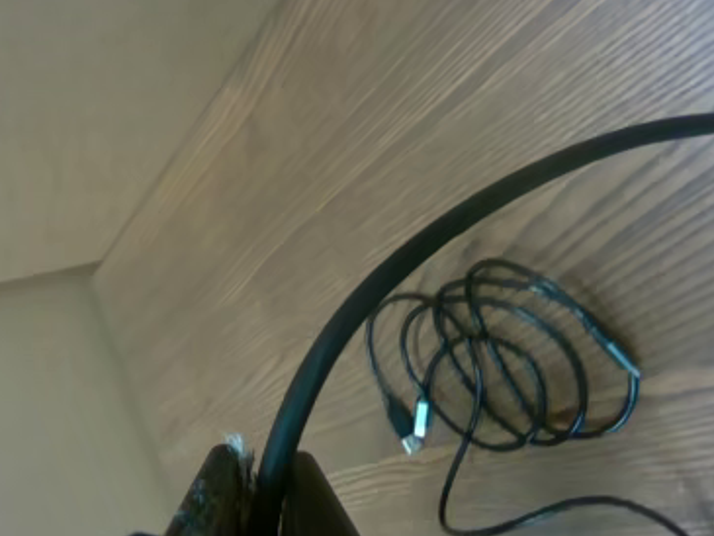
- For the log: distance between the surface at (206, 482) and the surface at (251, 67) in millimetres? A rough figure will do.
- about 540 millimetres
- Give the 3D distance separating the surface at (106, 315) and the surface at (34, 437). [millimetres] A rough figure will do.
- about 196 millimetres
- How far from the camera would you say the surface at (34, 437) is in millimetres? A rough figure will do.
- about 829 millimetres
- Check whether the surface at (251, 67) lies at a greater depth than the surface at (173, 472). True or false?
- false
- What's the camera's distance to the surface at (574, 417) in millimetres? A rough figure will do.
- about 424 millimetres
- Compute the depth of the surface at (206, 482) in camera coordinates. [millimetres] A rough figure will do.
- about 78 millimetres
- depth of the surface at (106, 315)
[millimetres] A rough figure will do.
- about 918 millimetres
